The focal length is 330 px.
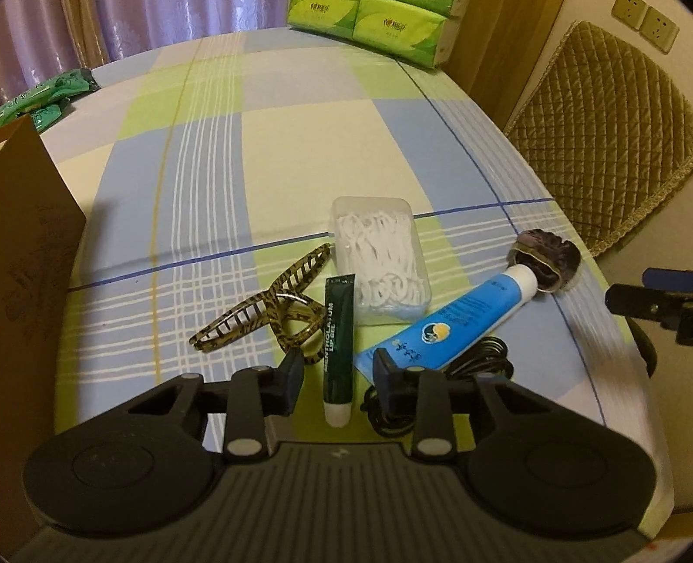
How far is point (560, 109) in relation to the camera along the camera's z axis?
1.805 ft

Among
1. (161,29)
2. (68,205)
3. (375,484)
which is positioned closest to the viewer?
(375,484)

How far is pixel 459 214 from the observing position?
254 millimetres

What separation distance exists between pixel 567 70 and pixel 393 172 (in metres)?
0.637

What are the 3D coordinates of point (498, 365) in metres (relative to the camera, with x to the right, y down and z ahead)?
(0.090, 0.050, 0.173)

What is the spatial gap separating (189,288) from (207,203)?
73mm

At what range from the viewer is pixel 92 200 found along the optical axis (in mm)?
221

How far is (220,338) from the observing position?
18.2 centimetres

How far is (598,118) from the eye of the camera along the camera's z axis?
0.465m

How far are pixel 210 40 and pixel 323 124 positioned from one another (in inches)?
12.83

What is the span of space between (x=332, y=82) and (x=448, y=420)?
37.9 centimetres

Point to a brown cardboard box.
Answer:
(32,268)

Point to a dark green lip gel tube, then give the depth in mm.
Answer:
(339, 343), 163 mm

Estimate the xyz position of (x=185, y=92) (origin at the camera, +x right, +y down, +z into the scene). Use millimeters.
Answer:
(-192, -226, 304)

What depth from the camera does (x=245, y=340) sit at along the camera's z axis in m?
0.187

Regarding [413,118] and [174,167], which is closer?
[174,167]

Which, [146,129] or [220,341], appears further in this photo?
[146,129]

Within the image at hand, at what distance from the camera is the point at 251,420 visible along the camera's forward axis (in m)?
0.069

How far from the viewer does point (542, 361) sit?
20.0 cm
